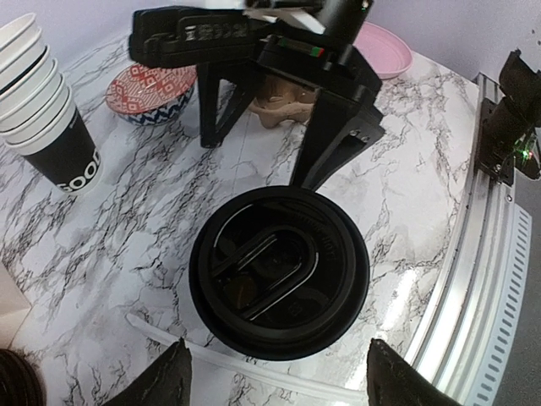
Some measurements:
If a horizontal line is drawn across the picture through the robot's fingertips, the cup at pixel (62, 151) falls above it.
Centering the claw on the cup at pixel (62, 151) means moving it 209 millimetres to the left and 45 millimetres up.
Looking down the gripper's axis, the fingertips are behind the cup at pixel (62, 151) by 161 millimetres.
